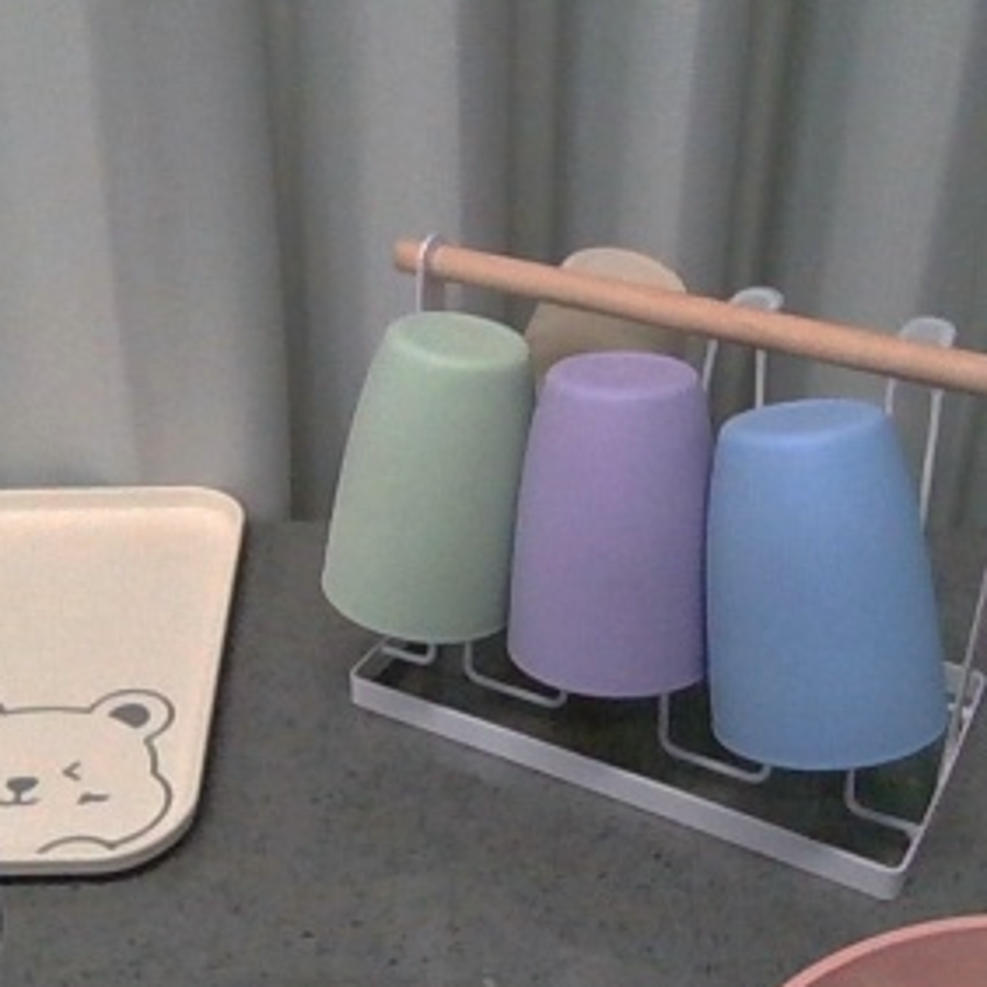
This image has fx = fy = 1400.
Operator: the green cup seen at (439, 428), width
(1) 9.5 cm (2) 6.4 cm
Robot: (2)
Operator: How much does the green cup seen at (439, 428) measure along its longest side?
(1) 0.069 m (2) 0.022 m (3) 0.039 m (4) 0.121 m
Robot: (4)
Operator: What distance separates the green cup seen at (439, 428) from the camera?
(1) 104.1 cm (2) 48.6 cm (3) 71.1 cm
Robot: (2)
